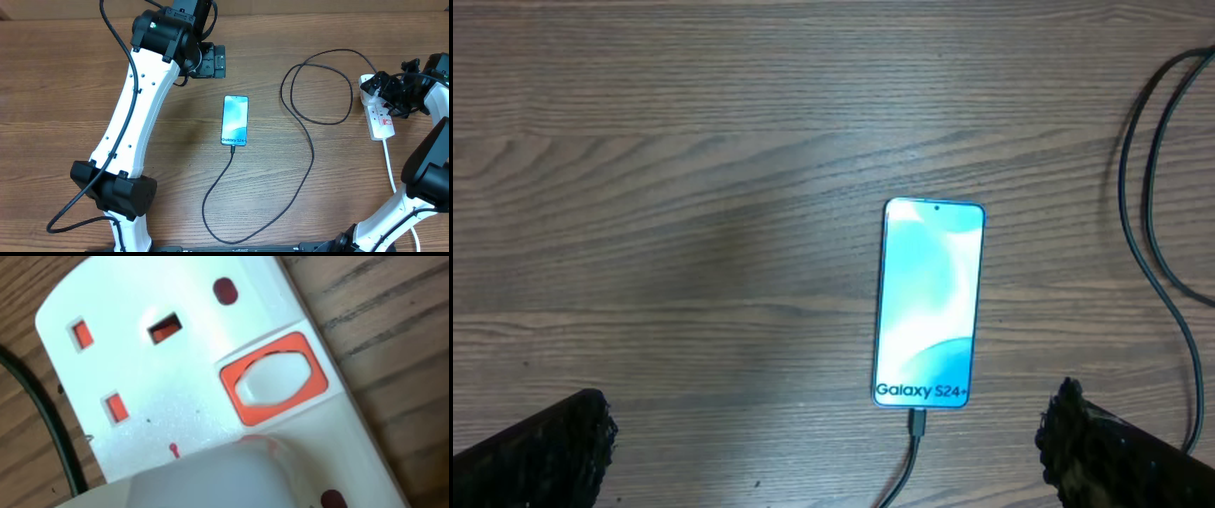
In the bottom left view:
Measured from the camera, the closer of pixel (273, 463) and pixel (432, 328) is pixel (273, 463).
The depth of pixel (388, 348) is 4.9 in.
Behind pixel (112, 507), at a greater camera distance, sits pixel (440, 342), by 1.4 in.
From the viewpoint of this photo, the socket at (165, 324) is 4.5 in away.
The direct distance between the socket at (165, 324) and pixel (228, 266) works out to 0.8 in.
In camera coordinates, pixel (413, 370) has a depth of 4.8 in.
